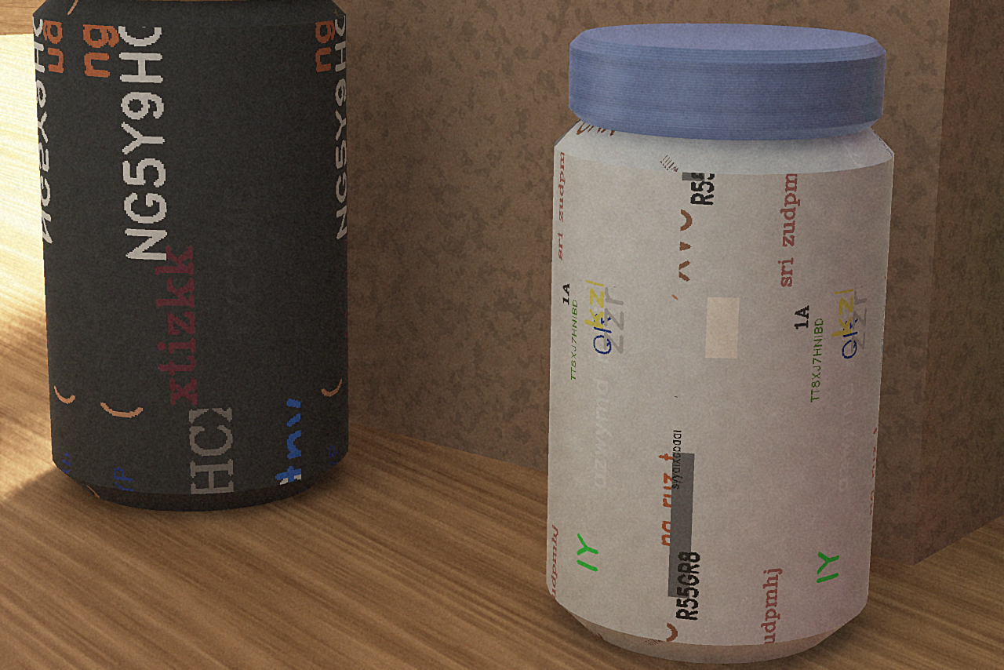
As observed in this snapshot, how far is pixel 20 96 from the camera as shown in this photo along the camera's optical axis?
1138mm

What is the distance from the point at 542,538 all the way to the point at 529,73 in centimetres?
10.5

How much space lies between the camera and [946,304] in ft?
1.299

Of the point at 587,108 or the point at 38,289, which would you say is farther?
the point at 38,289

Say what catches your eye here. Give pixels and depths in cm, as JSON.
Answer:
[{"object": "jar", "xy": [717, 336], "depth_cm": 33.3}]

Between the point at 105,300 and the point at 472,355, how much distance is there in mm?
94

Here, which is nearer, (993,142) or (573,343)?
(573,343)

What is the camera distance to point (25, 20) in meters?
3.347

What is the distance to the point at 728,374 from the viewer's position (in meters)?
0.334

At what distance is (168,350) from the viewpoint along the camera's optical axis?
41.6 cm

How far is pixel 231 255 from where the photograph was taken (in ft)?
1.356

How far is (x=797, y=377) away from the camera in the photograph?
0.336m

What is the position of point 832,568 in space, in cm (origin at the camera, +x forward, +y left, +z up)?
(35.0, -5.9, -4.1)

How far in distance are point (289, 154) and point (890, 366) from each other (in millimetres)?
132

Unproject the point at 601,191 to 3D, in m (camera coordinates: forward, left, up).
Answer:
(0.337, -0.017, 0.025)

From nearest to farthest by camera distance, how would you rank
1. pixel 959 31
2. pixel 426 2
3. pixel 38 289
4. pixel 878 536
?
pixel 959 31 → pixel 878 536 → pixel 426 2 → pixel 38 289

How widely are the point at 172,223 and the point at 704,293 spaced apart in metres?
0.130

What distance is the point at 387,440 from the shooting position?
48.4cm
